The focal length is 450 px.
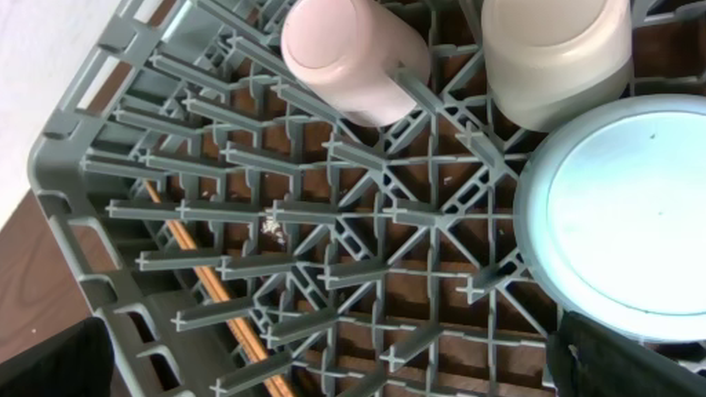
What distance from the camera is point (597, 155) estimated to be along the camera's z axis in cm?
19.5

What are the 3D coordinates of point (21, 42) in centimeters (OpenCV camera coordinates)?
(-31.7, -15.0, 40.2)

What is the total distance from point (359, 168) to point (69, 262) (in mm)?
234

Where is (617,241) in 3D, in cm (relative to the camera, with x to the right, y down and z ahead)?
(10.8, 1.8, 19.0)

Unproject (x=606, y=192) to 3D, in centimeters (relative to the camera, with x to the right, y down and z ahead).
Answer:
(10.5, -0.3, 19.2)

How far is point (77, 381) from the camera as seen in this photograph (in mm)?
81

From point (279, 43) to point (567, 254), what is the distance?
10.75 inches

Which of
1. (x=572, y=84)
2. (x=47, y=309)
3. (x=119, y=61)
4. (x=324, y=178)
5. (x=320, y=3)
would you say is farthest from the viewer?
(x=47, y=309)

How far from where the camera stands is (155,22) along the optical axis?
36.9 cm

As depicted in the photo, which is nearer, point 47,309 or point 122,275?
point 122,275

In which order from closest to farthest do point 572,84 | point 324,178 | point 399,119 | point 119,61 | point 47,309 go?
point 572,84
point 399,119
point 324,178
point 119,61
point 47,309

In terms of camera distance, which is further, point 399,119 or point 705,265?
point 399,119

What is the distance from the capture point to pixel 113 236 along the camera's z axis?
0.381 meters

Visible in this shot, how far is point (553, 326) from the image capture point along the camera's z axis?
27.3 cm

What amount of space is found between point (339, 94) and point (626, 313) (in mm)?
174

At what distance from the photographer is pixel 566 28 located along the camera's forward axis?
0.193m

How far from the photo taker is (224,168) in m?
0.380

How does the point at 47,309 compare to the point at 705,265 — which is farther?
the point at 47,309

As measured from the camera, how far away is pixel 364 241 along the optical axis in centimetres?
32.4

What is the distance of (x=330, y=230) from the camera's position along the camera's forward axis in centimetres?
33.7

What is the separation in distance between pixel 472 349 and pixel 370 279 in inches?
3.12

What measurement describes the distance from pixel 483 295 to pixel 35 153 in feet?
1.235

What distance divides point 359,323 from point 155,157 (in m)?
0.203
